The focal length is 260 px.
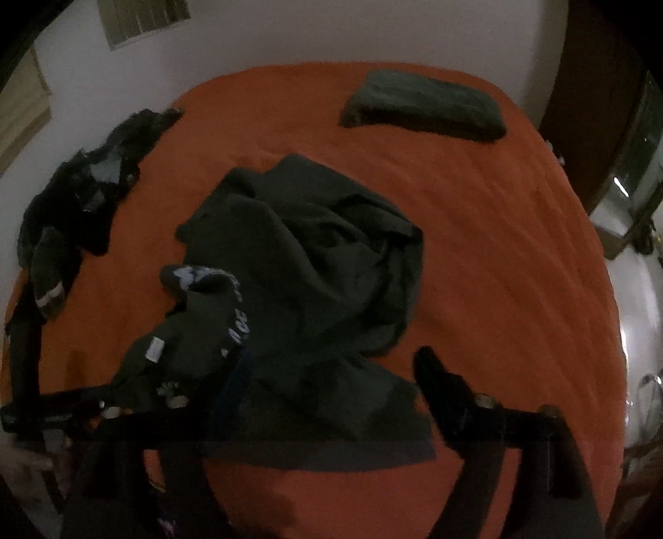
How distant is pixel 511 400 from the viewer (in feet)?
0.650

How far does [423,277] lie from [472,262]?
6.6cm

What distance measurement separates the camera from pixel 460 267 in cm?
27.2

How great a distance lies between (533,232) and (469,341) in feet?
0.592

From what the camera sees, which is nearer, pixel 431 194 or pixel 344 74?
pixel 431 194

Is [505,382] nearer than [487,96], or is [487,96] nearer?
[505,382]

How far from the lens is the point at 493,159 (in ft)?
1.036

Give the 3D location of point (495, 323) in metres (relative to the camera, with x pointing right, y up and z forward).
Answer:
(0.183, -0.046, 0.237)

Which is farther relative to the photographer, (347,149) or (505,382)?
(347,149)

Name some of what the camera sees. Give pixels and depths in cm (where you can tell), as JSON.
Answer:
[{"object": "small white label", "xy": [154, 350]}, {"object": "orange sheet", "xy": [476, 207], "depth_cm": 29.4}]

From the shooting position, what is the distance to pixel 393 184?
0.329m

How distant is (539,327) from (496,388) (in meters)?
0.089

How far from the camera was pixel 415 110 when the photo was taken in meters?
0.357

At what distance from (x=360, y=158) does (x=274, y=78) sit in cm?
57.7

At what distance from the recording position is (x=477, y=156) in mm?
325

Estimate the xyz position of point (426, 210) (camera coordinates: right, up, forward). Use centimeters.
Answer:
(12.4, 9.1, 30.6)

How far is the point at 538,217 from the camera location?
10.35 inches

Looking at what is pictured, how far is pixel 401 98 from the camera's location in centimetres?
36.6
